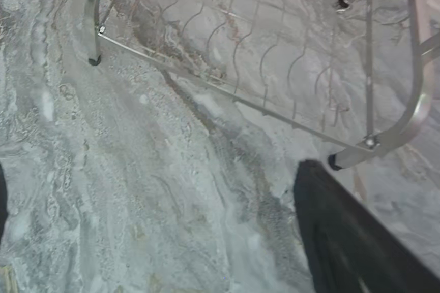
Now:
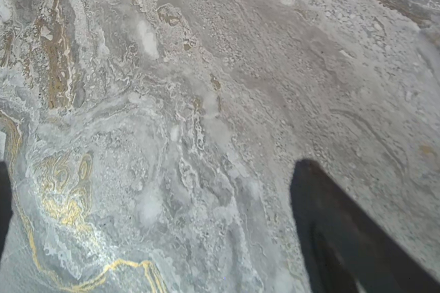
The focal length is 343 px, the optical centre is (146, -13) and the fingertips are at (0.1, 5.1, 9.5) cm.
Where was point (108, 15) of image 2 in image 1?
[23, 81]
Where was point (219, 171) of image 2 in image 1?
[74, 206]
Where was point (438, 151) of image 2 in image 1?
[200, 208]
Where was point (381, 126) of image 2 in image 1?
[175, 189]
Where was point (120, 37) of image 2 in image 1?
[28, 100]
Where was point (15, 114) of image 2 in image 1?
out of view
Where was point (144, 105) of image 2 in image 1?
[33, 153]
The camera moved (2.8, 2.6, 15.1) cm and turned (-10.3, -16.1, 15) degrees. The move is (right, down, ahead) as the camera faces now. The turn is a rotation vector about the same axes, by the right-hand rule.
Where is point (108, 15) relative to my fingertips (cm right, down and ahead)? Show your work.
In image 1: (23, 81)
Lens distortion: small, but non-square pixels can throw off triangulation
Estimated depth ≈ 30.3 cm
Right of the camera ≈ -3.4 cm
Down from the camera ≈ 2.3 cm
From the fingertips = (right, down, depth) - fingertips = (-3.4, 2.3, 30.3) - (0.1, 5.1, 9.5) = (-3.5, -2.8, 20.8) cm
Between the fingers? no
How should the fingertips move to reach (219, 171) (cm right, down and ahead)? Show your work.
In image 1: (74, 206)
Lens distortion: small, but non-square pixels can throw off triangulation
Estimated depth ≈ 23.6 cm
Right of the camera ≈ 5.0 cm
Down from the camera ≈ 11.9 cm
From the fingertips = (right, down, depth) - fingertips = (5.0, 11.9, 23.6) - (0.1, 5.1, 9.5) = (4.9, 6.8, 14.1) cm
Between the fingers? no
